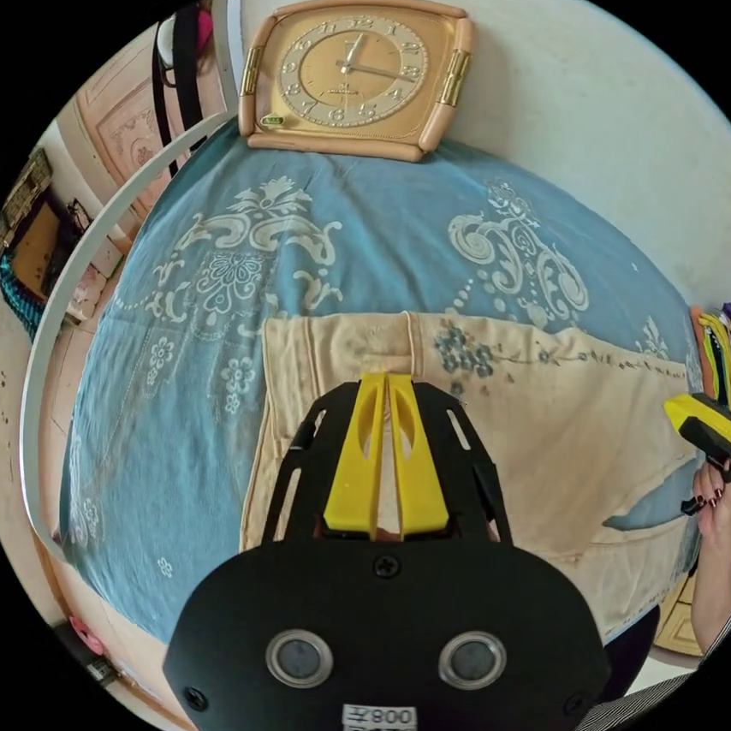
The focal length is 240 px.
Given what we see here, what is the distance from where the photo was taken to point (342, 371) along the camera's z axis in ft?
0.67

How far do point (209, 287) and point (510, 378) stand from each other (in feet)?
1.17

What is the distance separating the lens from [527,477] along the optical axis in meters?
0.20

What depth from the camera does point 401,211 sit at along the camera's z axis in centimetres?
29.7

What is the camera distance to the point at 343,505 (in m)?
0.06

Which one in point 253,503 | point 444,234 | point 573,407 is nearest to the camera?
point 253,503

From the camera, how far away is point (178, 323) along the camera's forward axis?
0.24 meters

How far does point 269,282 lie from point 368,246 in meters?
0.12

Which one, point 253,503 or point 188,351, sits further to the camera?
point 188,351

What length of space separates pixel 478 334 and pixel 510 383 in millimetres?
60

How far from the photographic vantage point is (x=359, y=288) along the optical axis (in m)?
0.26

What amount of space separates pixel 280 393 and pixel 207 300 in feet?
0.52

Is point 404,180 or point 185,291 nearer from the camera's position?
point 185,291

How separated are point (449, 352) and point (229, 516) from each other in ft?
0.85

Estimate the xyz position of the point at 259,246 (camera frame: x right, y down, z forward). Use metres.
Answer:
(-0.134, -0.150, 0.270)

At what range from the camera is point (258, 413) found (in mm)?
214

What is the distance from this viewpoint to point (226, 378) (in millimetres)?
223

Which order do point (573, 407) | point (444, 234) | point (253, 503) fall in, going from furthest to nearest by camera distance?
point (444, 234), point (573, 407), point (253, 503)

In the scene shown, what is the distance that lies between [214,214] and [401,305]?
0.32 m

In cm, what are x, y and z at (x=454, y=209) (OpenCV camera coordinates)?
(12.9, -23.9, 30.7)

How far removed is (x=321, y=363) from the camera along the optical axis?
0.678 ft

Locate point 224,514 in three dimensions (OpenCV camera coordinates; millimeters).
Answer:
(-139, 138, 182)

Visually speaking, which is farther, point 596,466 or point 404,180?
point 404,180
